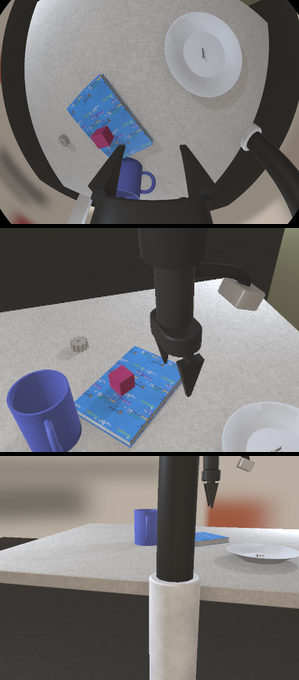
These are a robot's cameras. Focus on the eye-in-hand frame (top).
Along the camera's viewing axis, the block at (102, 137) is 0.195 meters out.
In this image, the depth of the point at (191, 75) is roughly 0.188 meters.
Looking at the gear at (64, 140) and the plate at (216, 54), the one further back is the gear.
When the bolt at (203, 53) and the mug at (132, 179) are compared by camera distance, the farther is the mug.
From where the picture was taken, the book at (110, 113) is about 0.211 meters away.
